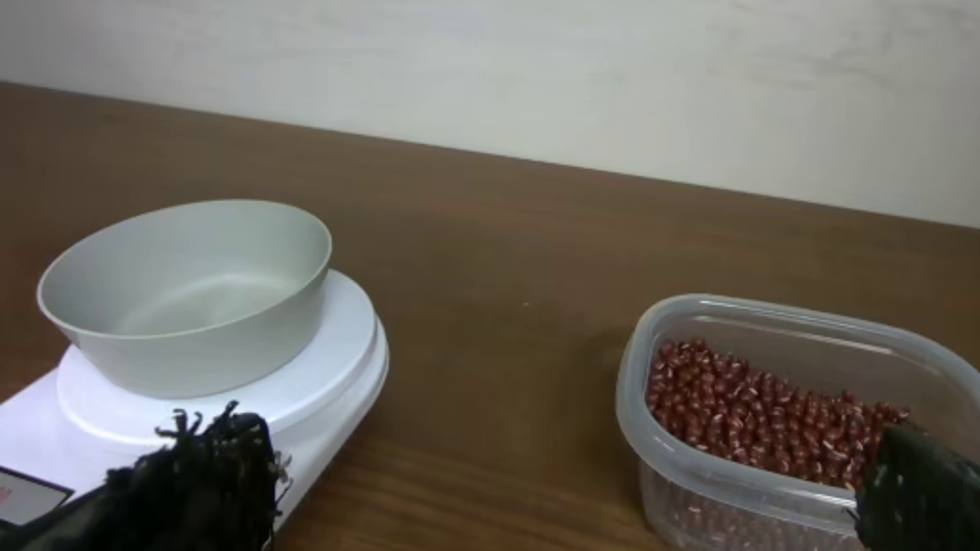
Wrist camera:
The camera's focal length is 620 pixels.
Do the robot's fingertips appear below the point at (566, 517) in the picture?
No
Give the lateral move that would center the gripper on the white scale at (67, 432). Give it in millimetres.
228 mm to the left
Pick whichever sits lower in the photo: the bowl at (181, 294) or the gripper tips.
The gripper tips
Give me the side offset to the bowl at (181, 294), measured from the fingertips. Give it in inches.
8.6 in to the left
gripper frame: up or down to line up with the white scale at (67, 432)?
Down
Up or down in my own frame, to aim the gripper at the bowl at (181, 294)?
Down
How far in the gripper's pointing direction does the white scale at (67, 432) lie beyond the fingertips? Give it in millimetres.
About 135 mm
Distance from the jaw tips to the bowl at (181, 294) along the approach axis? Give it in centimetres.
About 21.4 cm
